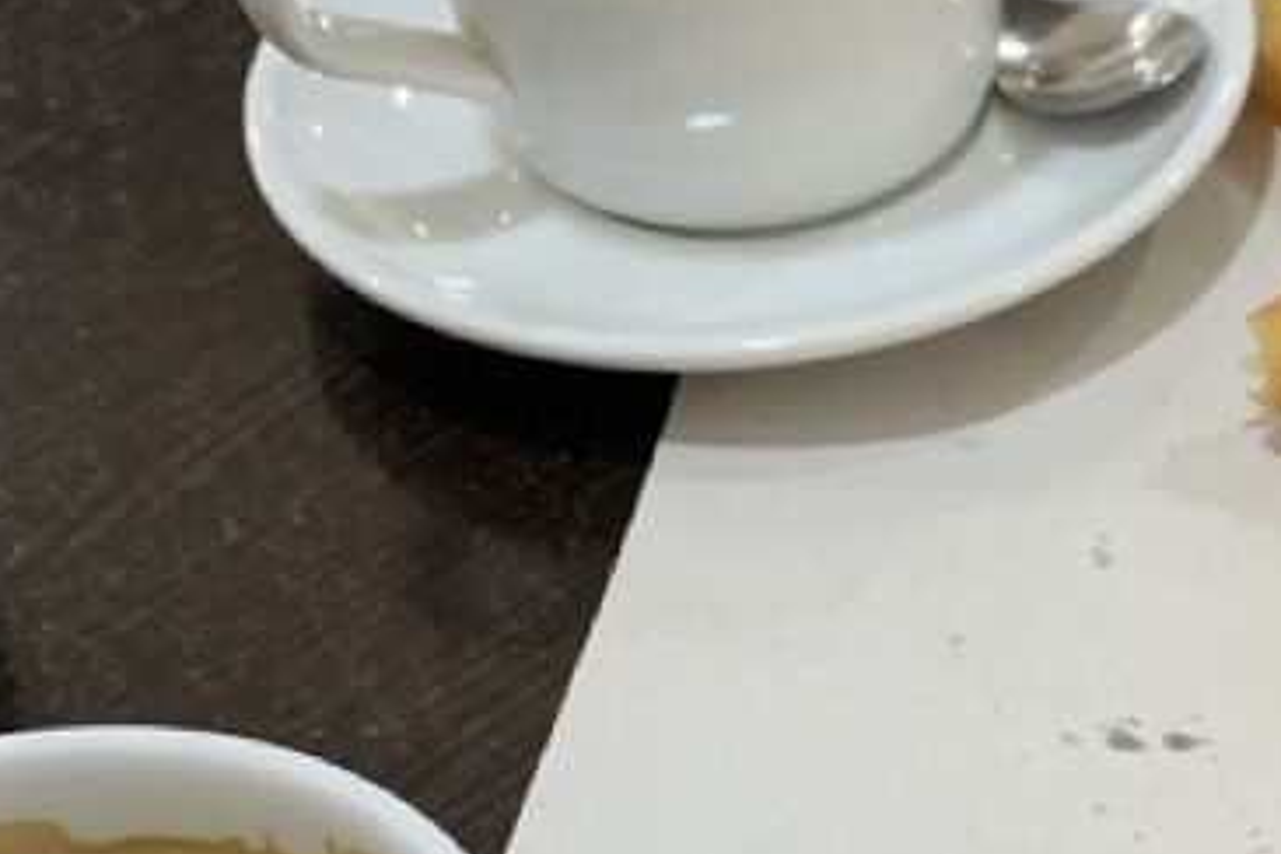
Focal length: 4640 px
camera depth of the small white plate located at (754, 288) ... 664 millimeters
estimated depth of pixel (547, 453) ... 647 millimeters
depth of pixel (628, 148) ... 667 millimeters
